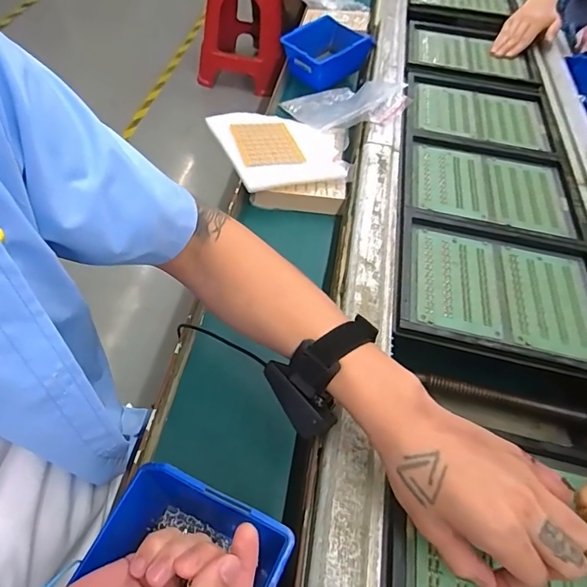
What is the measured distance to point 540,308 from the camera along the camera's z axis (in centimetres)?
51.4

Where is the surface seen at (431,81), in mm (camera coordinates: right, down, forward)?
(215, -340, 794)

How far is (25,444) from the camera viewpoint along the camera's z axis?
0.824 feet

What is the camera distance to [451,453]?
30.0cm

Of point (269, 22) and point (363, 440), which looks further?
point (269, 22)

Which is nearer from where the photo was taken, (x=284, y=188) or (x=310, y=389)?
(x=310, y=389)

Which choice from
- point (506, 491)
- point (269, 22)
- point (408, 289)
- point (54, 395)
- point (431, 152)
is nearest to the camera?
point (54, 395)

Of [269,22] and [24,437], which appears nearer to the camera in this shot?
[24,437]

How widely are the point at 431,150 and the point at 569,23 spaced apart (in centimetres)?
76.5

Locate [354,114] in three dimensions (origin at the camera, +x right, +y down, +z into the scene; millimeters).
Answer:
(83, -258, 692)

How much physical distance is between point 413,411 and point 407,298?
18.6 cm

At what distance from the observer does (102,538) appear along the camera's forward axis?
1.028 feet

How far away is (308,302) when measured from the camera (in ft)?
1.155

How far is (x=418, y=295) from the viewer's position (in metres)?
0.497

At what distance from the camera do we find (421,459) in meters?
0.299

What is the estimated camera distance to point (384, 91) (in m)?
0.710

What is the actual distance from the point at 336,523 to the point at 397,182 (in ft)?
1.403

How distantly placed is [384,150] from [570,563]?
1.664ft

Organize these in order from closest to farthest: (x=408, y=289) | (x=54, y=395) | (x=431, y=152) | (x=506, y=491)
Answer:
1. (x=54, y=395)
2. (x=506, y=491)
3. (x=408, y=289)
4. (x=431, y=152)

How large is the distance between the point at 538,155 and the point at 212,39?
1.767 m

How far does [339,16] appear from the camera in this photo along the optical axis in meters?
0.945

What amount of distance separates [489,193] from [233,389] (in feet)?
1.373

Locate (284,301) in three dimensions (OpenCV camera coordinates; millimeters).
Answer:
(-9, 7, 349)
